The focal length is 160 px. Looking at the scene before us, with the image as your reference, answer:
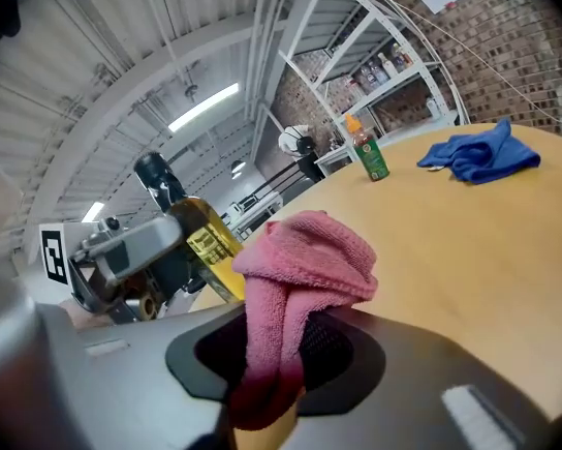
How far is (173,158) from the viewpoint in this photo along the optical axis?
305.0cm

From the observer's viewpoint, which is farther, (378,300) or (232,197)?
(232,197)

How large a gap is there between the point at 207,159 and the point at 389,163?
207.88 inches

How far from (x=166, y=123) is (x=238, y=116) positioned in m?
1.807

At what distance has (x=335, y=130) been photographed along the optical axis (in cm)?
221.4

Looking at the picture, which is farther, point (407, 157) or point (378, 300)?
point (407, 157)

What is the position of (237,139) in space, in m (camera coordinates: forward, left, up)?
(4.526, 1.400, 2.748)

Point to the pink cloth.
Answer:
(306, 256)

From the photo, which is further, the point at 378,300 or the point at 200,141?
the point at 200,141

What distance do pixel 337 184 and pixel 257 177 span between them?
478.8 centimetres

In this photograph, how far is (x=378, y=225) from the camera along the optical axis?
220mm

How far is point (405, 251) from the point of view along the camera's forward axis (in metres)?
0.149

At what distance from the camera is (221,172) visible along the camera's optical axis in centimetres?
482.0

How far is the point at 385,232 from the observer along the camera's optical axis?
0.646ft

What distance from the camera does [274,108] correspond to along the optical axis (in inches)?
119.93

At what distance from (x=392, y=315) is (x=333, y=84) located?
2.521 m

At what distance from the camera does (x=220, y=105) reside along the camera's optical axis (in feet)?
8.603

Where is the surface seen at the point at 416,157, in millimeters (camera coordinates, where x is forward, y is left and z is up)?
(301, -341, 167)
